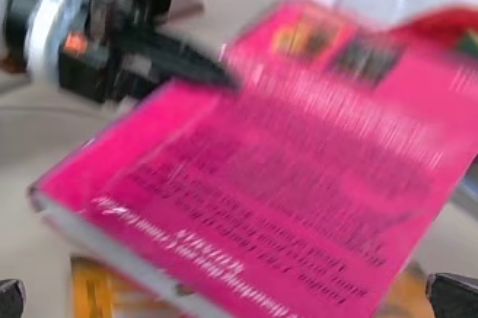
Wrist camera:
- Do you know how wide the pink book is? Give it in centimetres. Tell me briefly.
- The physical width of the pink book comes out to 15.0 cm.
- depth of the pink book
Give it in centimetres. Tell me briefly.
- In camera coordinates, the pink book has a depth of 27.4 cm.
